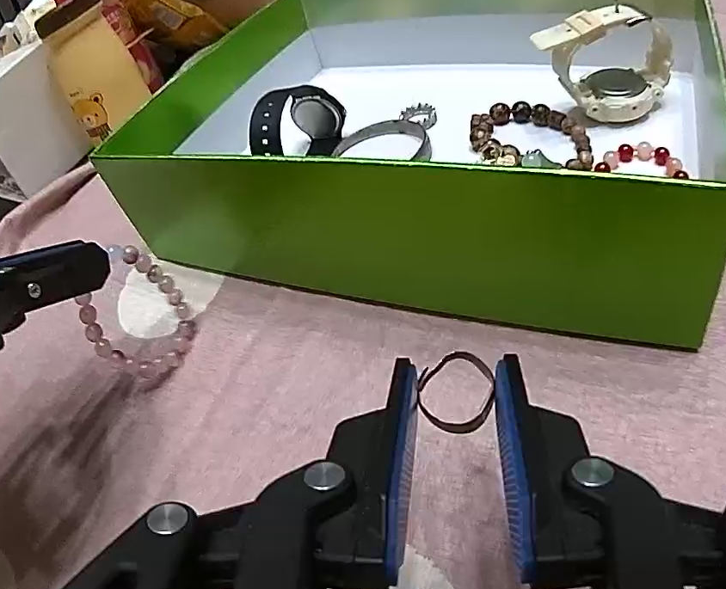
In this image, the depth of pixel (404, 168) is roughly 148 mm.
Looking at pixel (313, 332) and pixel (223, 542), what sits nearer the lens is pixel (223, 542).
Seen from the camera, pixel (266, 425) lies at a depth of 197 mm.
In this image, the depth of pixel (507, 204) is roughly 141 mm.
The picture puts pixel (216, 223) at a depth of 222 mm.
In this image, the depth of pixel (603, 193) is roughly 123 mm.
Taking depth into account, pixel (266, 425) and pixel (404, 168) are 111 mm apart.
